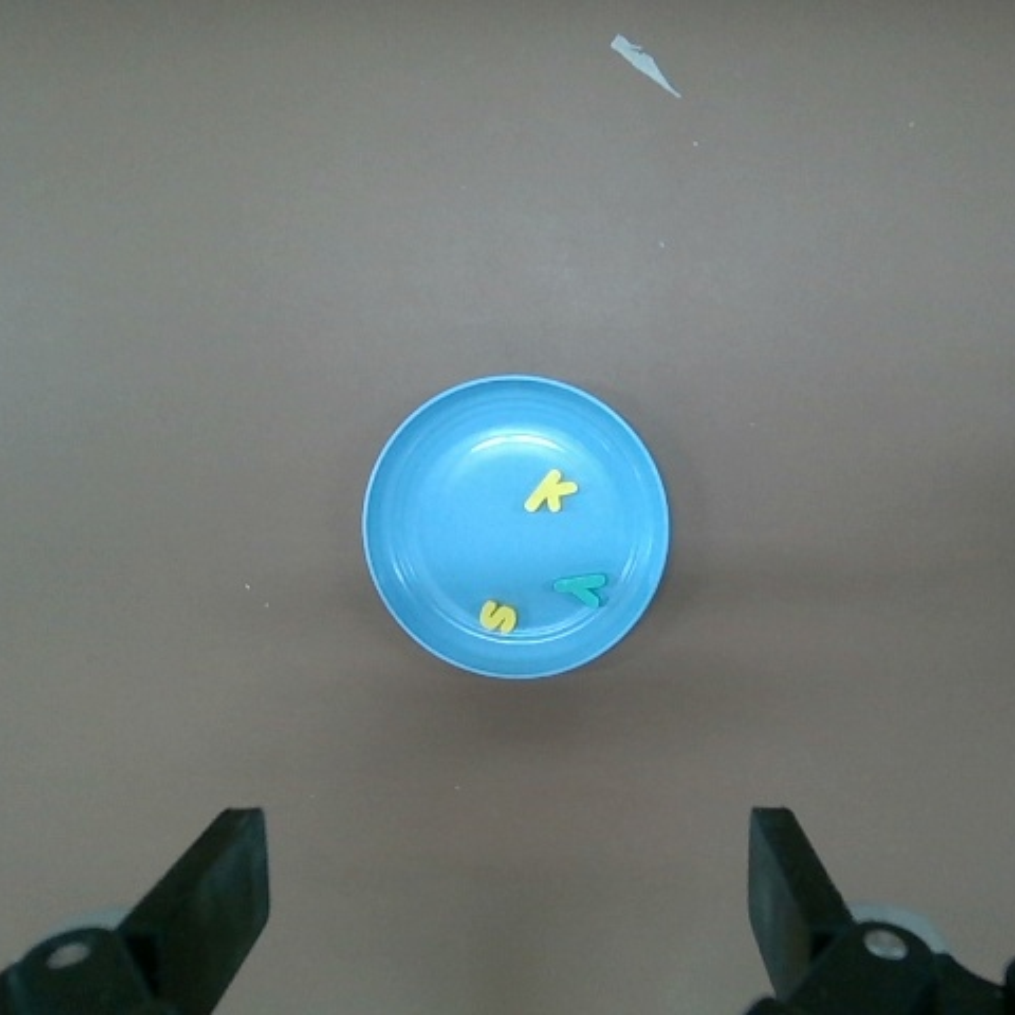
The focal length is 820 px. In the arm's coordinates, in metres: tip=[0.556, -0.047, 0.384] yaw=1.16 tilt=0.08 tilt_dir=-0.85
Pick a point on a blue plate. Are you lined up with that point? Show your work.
Blue plate: pixel (517, 506)
Going straight down, the gripper lands at: (567, 516)
Offset right in the image ≈ -0.034 m
Offset up in the image ≈ 0.007 m
Image right, in the arm's axes = (cos(yaw), sin(yaw)) = (cos(1.16), sin(1.16)) = (0.399, 0.917)
Image up, in the arm's axes = (-sin(yaw), cos(yaw)) = (-0.917, 0.399)
Move = offset right * image right + offset up * image up = -0.034 * (0.399, 0.917) + 0.007 * (-0.917, 0.399) = (-0.020, -0.028) m
Goal = tip + move = (0.556, -0.047) + (-0.020, -0.028) = (0.536, -0.075) m
Length of the move = sqrt((-0.020)^2 + (-0.028)^2) = 0.034 m
Lined up (within 0.02 m)? 0.034 >= 0.02, so no
